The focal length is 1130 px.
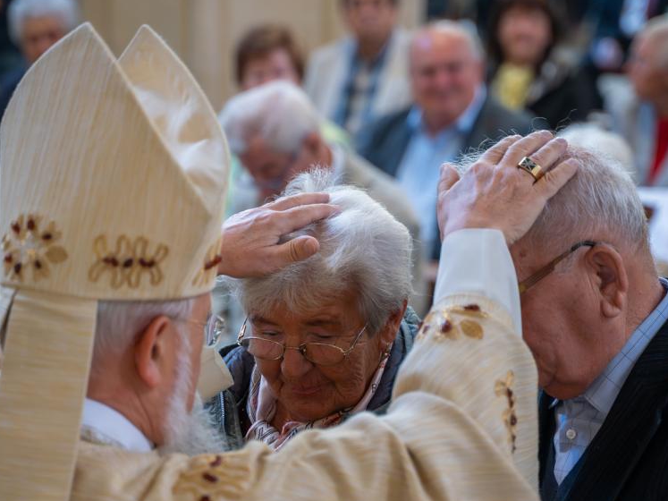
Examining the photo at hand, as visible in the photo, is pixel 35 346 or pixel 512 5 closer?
pixel 35 346

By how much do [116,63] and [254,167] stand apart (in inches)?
115

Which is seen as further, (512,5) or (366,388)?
(512,5)

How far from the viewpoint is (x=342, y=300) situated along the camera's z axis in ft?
7.02

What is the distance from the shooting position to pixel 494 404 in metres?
1.52

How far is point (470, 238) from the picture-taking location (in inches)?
63.5

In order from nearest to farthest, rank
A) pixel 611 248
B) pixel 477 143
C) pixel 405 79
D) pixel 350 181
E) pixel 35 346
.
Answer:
pixel 35 346
pixel 611 248
pixel 350 181
pixel 477 143
pixel 405 79

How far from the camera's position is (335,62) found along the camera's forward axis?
6.98 metres

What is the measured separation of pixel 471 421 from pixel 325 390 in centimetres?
75

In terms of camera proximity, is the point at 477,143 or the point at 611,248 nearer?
the point at 611,248

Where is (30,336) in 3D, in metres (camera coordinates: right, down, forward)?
(-0.38, 0.11, 1.42)

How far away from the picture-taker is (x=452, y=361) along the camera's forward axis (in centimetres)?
152

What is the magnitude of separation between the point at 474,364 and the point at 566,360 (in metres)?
0.37

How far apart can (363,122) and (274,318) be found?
183 inches

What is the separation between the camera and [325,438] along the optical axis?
1.47 meters

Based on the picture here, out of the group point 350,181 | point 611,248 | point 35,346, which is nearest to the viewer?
point 35,346

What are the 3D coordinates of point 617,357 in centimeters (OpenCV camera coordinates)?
(47, 18, 187)

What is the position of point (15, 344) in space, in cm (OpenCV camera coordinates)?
(-40, 12, 142)

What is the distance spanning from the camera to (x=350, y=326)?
85.0 inches

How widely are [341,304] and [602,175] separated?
589 millimetres

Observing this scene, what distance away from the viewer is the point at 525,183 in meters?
1.68

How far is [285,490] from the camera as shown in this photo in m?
1.42

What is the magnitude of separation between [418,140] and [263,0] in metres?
3.69
